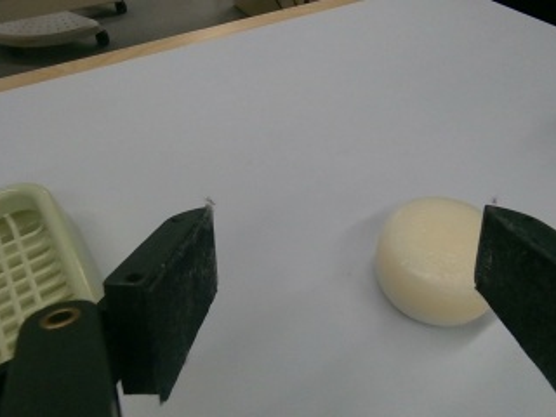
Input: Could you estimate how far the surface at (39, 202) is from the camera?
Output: 211 millimeters
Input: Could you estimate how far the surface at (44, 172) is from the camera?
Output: 274 millimeters
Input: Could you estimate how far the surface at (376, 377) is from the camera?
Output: 171 millimeters
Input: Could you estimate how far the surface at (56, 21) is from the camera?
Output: 1681 millimeters
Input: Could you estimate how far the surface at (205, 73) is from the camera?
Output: 357 millimeters
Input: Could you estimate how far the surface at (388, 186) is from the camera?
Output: 251 millimeters
